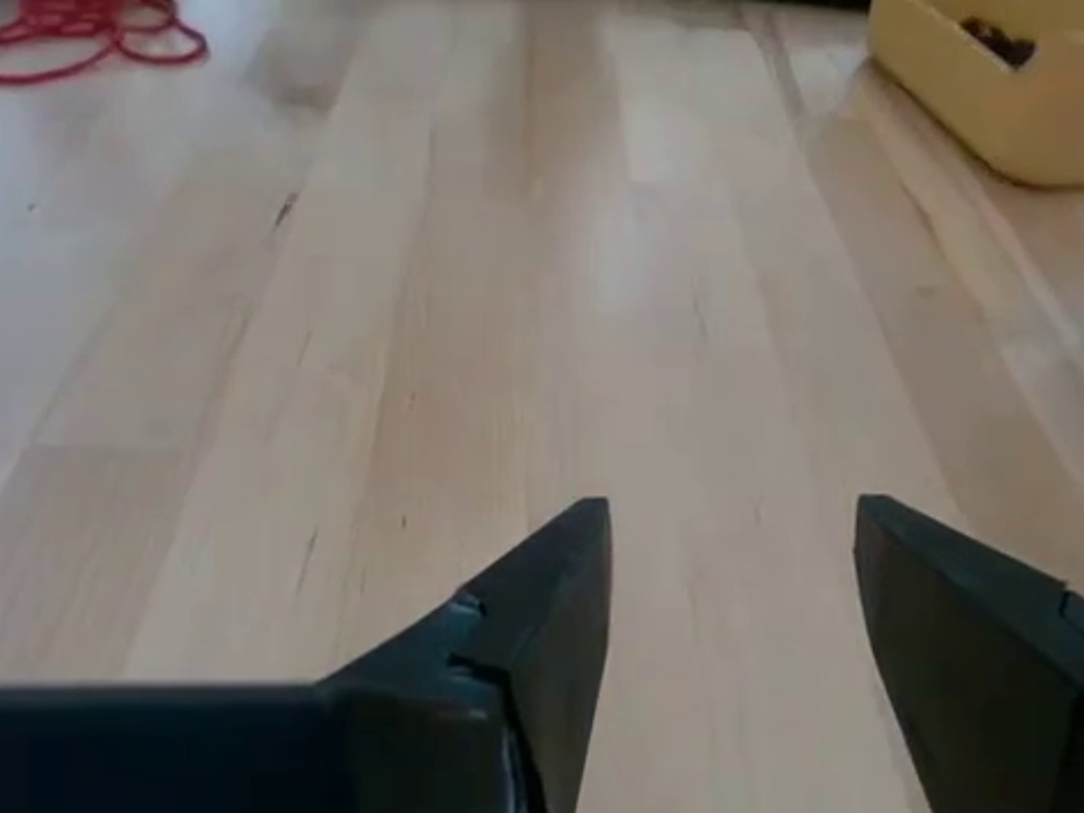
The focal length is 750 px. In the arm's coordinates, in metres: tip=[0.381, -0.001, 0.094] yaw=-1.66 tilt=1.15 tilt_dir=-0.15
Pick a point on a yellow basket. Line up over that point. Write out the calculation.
Yellow basket: at (1080, 118)
Spot straight below the gripper: (644, 781)
Offset right in the image ≈ 0.202 m
Offset up in the image ≈ 0.297 m
Image right, in the arm's axes = (cos(yaw), sin(yaw)) = (cos(-1.66), sin(-1.66)) = (-0.089, -0.996)
Image up, in the arm's axes = (-sin(yaw), cos(yaw)) = (0.996, -0.089)
Move = offset right · image right + offset up · image up = 0.202 · (-0.089, -0.996) + 0.297 · (0.996, -0.089) = (0.278, -0.228) m
Target = tip + move = (0.381, -0.001) + (0.278, -0.228) = (0.659, -0.229) m
Distance to move = √(0.278² + (-0.228)²) = 0.360 m
Lined up to begin with (within 0.02 m)? 0.360 ≥ 0.02, so no
